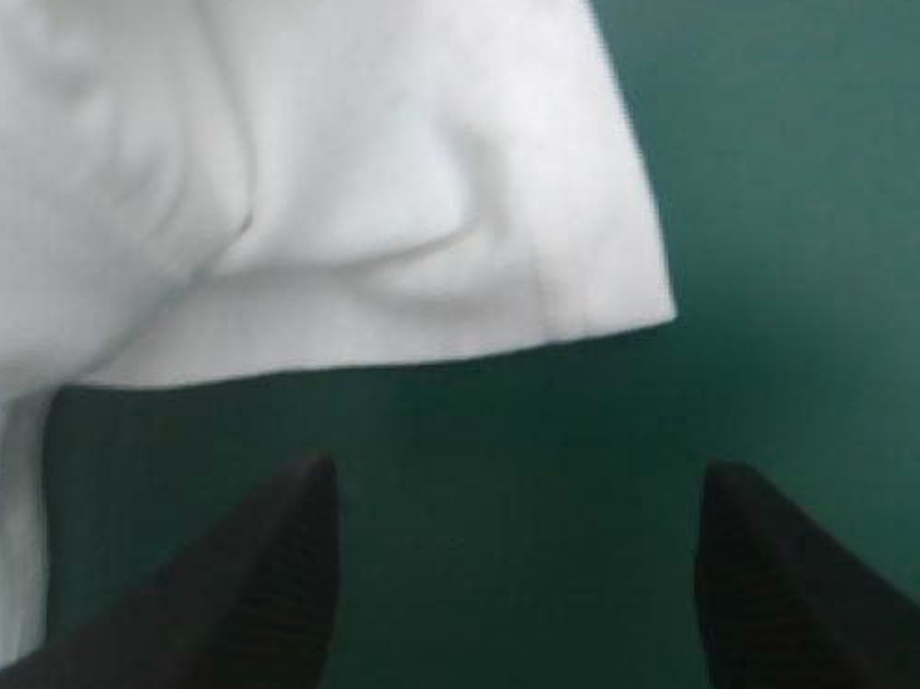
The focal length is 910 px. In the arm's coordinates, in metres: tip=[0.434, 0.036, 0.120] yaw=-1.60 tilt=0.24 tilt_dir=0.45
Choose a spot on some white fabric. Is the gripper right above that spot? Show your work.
White fabric: pixel (350, 58)
Going straight down, the gripper lands at: (537, 435)
Error right in the image ~ -0.031 m
Error up in the image ~ 0.063 m
Image right, in the arm's axes = (cos(yaw), sin(yaw)) = (cos(-1.60), sin(-1.60)) = (-0.029, -1.000)
Image up, in the arm's axes = (-sin(yaw), cos(yaw)) = (1.000, -0.029)
Move = error right * image right + error up * image up = -0.031 * (-0.029, -1.000) + 0.063 * (1.000, -0.029) = (0.064, 0.029) m
Goal = tip + move = (0.434, 0.036) + (0.064, 0.029) = (0.498, 0.065) m
Length of the move = sqrt(0.064**2 + 0.029**2) = 0.070 m
Lined up (within 0.02 m)? 0.070 >= 0.02, so no
